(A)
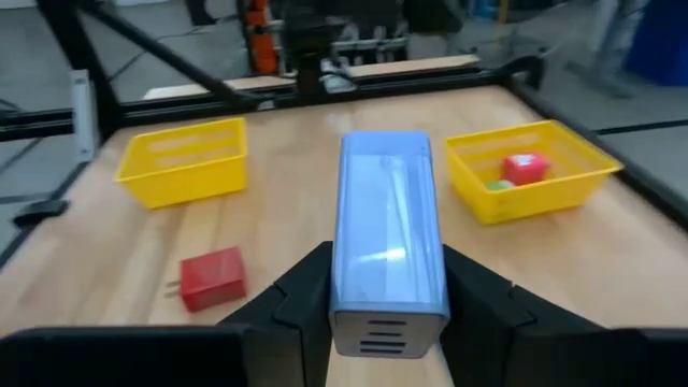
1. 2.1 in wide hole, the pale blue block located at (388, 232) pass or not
yep
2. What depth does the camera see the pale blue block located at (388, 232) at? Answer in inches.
About 3.3 in.
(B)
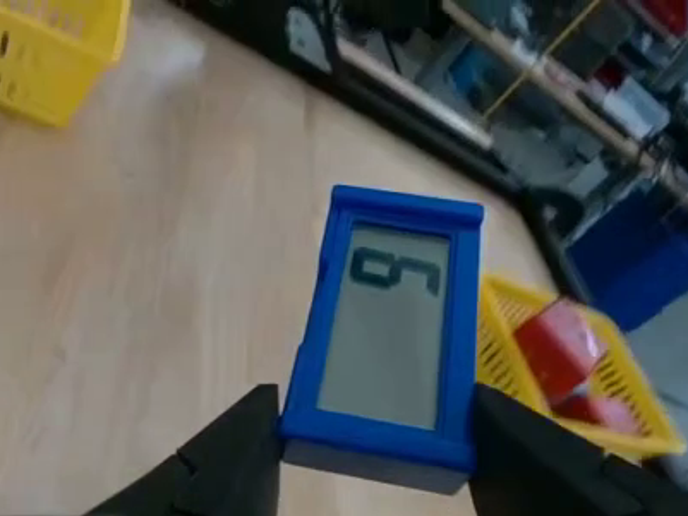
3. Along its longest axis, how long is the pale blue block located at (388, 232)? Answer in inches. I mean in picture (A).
Around 2.5 in, longest side.
